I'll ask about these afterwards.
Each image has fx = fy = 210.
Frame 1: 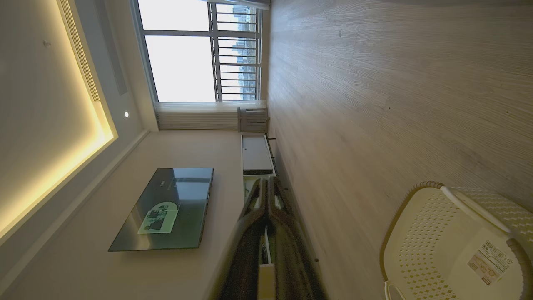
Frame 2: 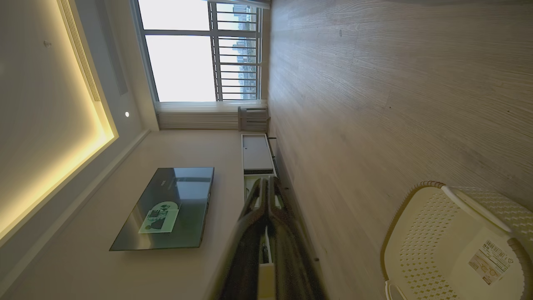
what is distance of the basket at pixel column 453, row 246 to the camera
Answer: 0.44 metres.
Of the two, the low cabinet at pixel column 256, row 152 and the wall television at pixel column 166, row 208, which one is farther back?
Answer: The low cabinet.
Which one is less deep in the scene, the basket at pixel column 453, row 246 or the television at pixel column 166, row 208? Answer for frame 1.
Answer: The basket.
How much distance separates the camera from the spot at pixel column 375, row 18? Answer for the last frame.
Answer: 0.71 metres.
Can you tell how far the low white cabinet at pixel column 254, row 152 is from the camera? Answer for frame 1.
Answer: 2.42 metres.
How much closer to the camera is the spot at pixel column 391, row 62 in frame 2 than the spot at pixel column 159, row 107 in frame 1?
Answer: 3.20 metres.
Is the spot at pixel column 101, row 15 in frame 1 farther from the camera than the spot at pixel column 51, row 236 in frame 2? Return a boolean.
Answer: True
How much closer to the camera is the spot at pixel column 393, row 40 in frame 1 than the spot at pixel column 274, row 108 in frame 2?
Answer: 2.40 metres.
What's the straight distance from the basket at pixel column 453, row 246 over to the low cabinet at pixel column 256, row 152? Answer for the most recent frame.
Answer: 2.05 metres.
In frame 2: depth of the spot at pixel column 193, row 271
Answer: 1.61 metres.
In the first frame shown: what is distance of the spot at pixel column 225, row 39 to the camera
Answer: 3.65 metres.
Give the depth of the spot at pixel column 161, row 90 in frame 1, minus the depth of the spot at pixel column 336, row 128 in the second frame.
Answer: 3.05 metres.
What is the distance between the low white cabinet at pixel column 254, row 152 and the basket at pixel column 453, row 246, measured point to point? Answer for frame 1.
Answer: 2.07 metres.
